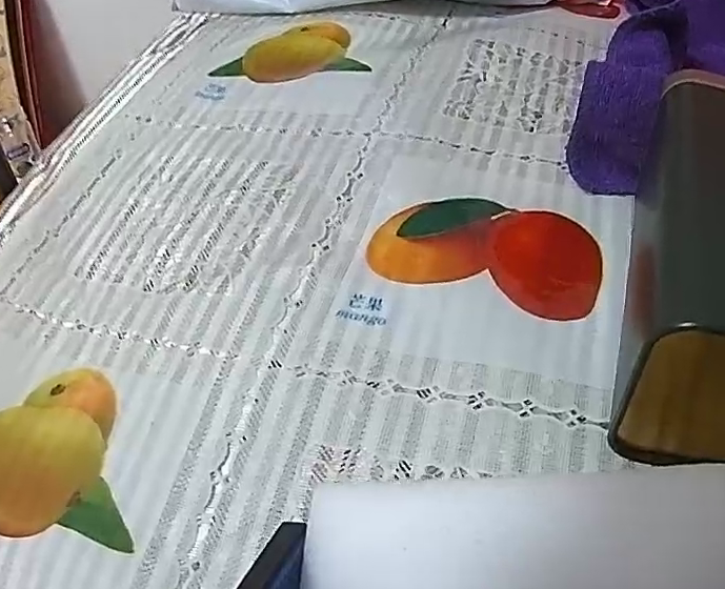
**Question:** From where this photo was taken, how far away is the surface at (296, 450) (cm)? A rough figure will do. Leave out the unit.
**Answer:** 18

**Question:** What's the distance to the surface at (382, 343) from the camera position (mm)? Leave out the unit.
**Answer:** 204

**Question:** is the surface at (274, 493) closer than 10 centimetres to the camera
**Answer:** no

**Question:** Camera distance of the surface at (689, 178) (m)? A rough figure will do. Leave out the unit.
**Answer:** 0.15

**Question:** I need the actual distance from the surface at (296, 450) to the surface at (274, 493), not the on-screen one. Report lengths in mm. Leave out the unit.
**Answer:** 15

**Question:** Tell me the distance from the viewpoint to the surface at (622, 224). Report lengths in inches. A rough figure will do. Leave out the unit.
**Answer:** 9

